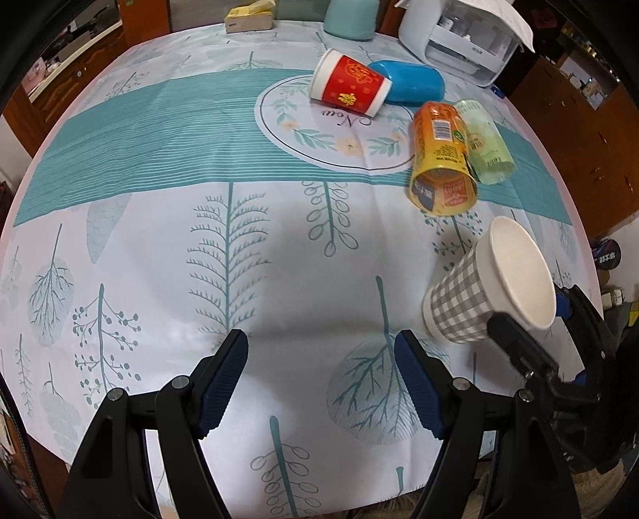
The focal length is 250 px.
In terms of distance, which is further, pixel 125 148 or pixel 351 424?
pixel 125 148

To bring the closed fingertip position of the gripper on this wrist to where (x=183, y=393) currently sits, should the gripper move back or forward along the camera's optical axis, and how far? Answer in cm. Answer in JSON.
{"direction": "back", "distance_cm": 6.4}

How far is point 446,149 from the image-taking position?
0.170 m

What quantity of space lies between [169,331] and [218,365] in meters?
0.090

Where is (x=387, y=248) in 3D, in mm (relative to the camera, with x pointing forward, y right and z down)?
(193, 56, -18)

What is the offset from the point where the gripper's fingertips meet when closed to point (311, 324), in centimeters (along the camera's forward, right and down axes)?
(3.5, -0.4, 0.2)

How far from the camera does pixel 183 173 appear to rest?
187 millimetres

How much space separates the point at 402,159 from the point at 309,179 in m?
0.110

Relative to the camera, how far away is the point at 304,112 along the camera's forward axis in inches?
9.15

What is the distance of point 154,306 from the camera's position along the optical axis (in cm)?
15.0

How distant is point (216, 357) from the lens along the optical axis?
0.296 ft

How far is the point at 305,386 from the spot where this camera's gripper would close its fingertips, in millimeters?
48

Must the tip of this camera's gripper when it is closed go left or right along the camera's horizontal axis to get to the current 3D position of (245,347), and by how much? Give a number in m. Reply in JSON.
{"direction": "left", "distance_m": 0.036}

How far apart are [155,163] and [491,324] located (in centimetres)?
29.8

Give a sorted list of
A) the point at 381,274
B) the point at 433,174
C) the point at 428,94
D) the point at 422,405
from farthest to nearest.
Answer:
the point at 428,94 → the point at 433,174 → the point at 381,274 → the point at 422,405

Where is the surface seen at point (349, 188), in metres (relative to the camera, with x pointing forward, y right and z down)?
(0.207, 0.028, -0.073)

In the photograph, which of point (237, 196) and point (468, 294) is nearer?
point (468, 294)

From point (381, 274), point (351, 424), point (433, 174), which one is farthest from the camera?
point (433, 174)

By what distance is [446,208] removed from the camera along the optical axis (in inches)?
8.33

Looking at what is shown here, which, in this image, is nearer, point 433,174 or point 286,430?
point 286,430

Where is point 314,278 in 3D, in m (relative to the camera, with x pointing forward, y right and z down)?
(0.176, -0.002, 0.005)

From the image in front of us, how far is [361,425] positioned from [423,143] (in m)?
0.238

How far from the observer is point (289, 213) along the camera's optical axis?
19.0 cm

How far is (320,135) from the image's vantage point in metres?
0.224

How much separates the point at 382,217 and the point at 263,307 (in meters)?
0.122

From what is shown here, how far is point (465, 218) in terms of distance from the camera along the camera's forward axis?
8.75 inches

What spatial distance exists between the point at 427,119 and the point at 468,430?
255mm
